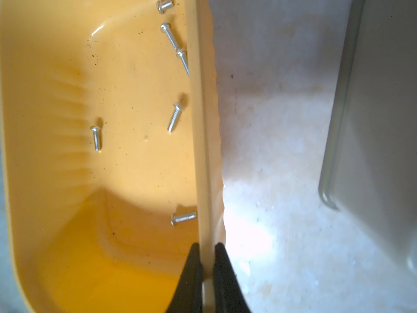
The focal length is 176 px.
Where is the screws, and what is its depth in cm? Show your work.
Pixel: (175, 118)
Edge pixels: (171, 132), (178, 105)
Span in pixels = √((178 - 171)² + (132 - 105)²) = 28 px
True span ≈ 2.3 cm
Depth = focal length · true span / span in pixels = 176 · 2.3 / 28 = 14.5 cm
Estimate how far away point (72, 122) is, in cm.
15.5
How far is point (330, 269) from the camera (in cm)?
18.9
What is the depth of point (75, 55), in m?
0.156
